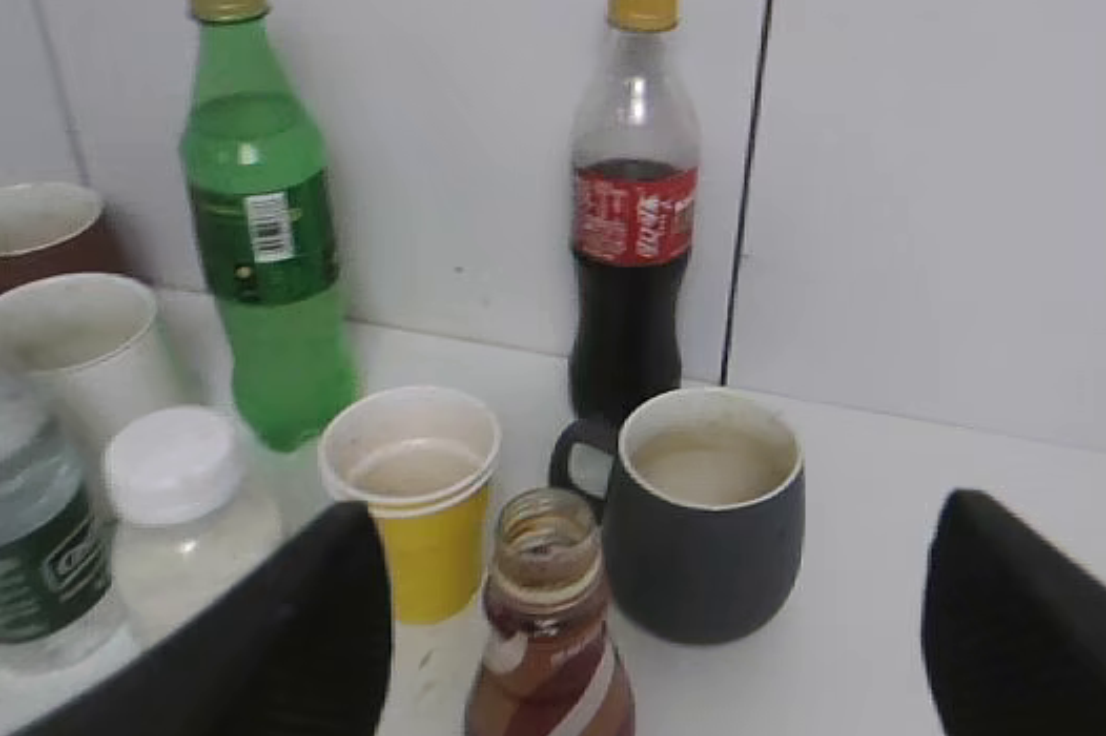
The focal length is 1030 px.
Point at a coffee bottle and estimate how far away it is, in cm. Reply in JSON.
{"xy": [551, 697], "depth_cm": 30.0}
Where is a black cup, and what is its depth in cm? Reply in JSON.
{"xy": [701, 507], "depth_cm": 39.7}
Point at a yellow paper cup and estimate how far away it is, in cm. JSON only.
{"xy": [411, 453], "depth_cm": 45.3}
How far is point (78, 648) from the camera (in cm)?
41.6
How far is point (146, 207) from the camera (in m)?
0.612
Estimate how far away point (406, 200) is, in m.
0.569
